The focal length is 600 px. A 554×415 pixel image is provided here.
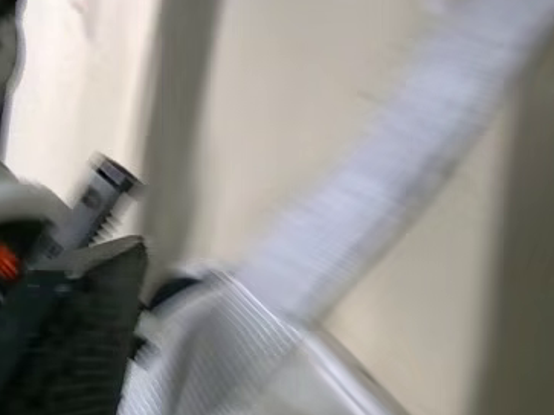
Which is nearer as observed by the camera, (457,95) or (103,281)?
(103,281)

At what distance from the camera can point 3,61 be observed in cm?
23.3

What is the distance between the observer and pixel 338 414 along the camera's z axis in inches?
5.78

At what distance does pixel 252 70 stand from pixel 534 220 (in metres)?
0.123

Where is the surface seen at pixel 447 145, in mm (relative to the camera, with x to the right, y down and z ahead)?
(38, -14, 132)

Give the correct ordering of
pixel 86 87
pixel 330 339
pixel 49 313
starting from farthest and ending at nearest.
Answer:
pixel 86 87 > pixel 330 339 > pixel 49 313

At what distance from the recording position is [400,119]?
0.143m

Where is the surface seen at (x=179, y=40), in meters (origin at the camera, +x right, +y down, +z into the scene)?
(-0.042, -0.073, 0.265)

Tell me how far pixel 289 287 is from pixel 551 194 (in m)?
0.083

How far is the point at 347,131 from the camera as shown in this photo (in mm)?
166

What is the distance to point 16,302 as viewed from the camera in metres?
0.072

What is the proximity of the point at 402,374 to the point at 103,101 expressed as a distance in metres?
0.269

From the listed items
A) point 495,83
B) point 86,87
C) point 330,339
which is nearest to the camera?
point 495,83

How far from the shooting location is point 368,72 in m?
0.160

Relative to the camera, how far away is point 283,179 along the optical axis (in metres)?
0.192

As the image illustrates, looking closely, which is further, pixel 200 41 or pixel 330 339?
pixel 200 41

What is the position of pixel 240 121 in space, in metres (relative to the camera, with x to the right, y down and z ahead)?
(-0.013, -0.031, 0.218)

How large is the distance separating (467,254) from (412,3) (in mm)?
63

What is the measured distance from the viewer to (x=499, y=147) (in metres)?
0.125

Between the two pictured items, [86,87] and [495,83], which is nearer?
[495,83]

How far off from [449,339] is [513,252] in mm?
26

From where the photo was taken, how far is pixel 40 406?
0.064m
